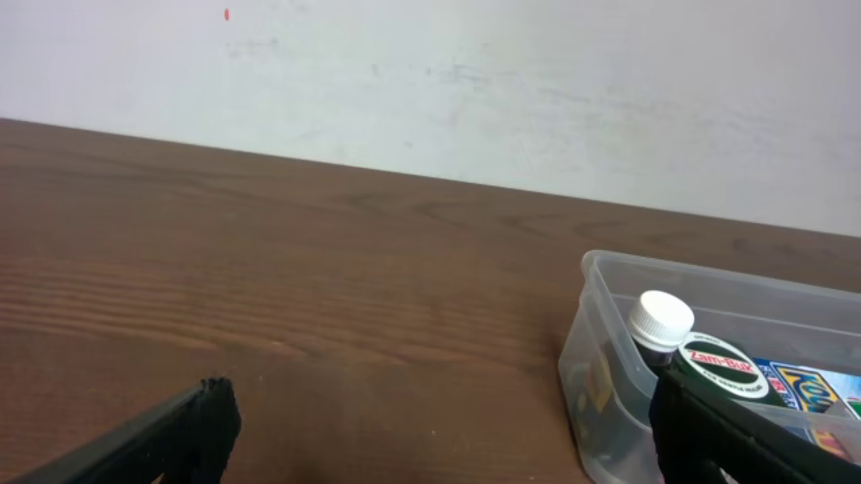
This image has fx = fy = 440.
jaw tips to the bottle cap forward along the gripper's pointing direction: 120 millimeters
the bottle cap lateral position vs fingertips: right by 122 millimeters
